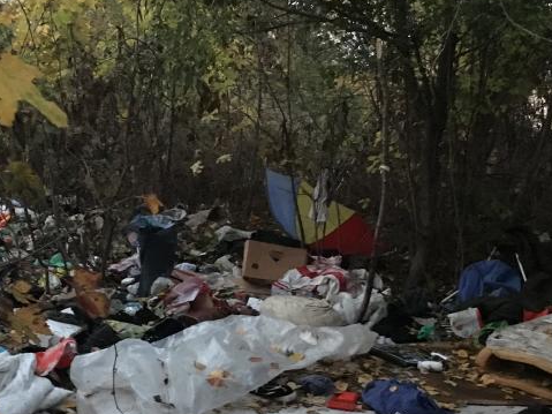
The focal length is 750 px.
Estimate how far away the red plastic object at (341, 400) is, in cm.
354.3
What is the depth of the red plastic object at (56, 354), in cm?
412.1
